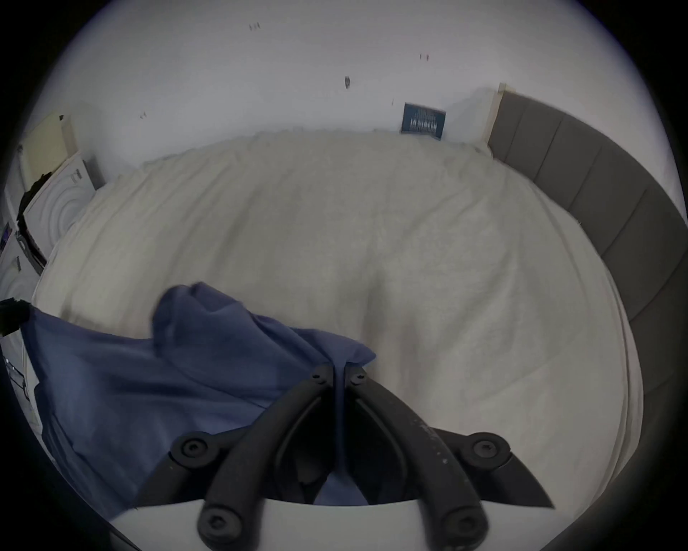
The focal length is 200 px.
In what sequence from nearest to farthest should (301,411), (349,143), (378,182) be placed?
(301,411) → (378,182) → (349,143)

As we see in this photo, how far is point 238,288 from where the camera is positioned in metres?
0.180

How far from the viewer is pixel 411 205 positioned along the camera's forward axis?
0.870 feet

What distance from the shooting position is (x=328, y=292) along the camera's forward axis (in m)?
0.181

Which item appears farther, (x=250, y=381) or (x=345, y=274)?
(x=345, y=274)

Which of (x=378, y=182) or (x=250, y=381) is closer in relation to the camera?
(x=250, y=381)

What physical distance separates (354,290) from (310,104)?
2.558ft

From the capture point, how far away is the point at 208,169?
0.370m

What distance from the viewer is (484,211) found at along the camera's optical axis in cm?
27.1

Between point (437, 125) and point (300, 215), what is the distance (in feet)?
2.587

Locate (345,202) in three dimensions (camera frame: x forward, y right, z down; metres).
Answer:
(0.263, 0.001, -0.099)

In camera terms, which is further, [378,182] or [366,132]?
[366,132]

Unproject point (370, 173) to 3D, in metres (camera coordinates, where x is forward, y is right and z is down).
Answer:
(0.326, 0.046, -0.180)

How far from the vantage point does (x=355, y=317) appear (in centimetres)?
16.8

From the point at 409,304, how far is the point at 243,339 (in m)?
0.140

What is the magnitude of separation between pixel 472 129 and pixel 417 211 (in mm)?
782

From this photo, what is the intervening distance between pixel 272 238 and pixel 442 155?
0.513 meters

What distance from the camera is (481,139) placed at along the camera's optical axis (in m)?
0.606

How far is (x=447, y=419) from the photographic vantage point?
0.388 feet

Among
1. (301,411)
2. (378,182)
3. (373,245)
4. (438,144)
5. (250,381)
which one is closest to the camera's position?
(301,411)

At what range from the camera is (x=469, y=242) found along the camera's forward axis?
22.4 cm

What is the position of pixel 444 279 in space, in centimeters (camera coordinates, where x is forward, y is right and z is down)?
(19.1, 10.2, 0.4)

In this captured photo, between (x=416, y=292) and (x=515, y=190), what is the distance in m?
0.428
